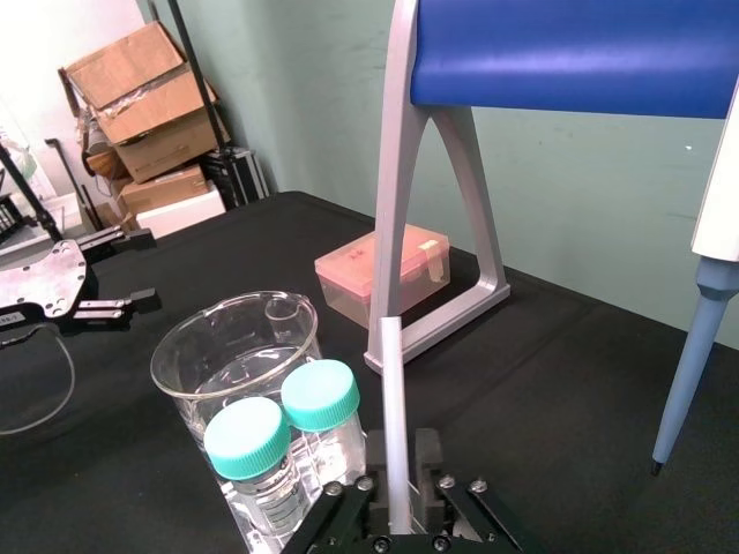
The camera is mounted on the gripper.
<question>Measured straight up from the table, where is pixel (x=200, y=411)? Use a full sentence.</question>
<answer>Measured up from the table, pixel (x=200, y=411) is at 11.0 cm.</answer>
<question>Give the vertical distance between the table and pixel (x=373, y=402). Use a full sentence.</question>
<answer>Pixel (x=373, y=402) is 0.0 cm above the table.</answer>
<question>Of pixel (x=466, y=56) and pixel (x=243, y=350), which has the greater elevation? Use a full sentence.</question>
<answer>The one that's higher is pixel (x=466, y=56).</answer>
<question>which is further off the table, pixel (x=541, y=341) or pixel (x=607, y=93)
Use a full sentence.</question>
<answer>The one that's higher is pixel (x=607, y=93).</answer>
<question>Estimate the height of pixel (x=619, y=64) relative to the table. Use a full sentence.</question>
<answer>Pixel (x=619, y=64) is 22.3 cm above the table.</answer>
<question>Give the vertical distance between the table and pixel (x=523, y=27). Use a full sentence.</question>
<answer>Relative to the table, the height of pixel (x=523, y=27) is 24.2 cm.</answer>
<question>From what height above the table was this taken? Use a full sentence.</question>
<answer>The lens's height over the table is 26.2 cm.</answer>
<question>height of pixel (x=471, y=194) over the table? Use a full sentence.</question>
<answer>Pixel (x=471, y=194) is 11.6 cm above the table.</answer>
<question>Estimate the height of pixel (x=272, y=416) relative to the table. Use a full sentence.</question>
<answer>Relative to the table, the height of pixel (x=272, y=416) is 12.4 cm.</answer>
